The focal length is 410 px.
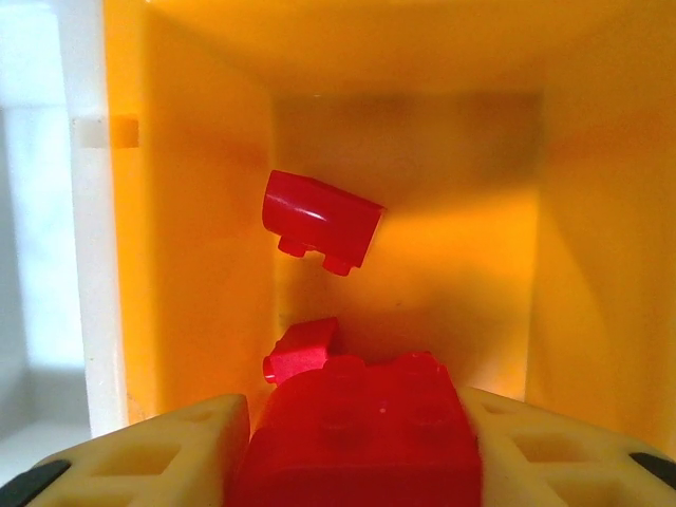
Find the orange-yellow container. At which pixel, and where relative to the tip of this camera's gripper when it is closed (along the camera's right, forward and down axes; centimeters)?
(191, 211), offset (-4.1, 1.8, -4.7)

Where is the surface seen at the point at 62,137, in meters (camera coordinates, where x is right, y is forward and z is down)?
(-0.118, 0.173, -0.049)

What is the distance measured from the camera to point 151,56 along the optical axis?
0.308 ft

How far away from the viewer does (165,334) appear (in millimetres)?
102

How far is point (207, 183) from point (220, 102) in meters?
0.025

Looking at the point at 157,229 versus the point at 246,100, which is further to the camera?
the point at 246,100

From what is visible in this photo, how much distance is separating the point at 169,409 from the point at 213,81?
0.295 ft

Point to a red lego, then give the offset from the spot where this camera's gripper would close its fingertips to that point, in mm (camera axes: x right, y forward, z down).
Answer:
[359, 459], offset (2, -26, -2)

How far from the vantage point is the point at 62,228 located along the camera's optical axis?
179 millimetres

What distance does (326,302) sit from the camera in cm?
16.0

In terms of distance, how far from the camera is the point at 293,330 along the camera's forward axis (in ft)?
0.511

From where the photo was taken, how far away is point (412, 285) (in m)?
0.156

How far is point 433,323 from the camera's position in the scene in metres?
0.157

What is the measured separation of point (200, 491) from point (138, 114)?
78 millimetres

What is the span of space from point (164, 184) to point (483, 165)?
4.15 inches

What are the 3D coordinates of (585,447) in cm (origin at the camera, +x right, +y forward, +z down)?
(3.9, 6.6, 3.1)

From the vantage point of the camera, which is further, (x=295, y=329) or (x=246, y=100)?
(x=295, y=329)

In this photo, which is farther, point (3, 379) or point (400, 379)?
point (3, 379)

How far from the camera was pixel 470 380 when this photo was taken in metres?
0.157
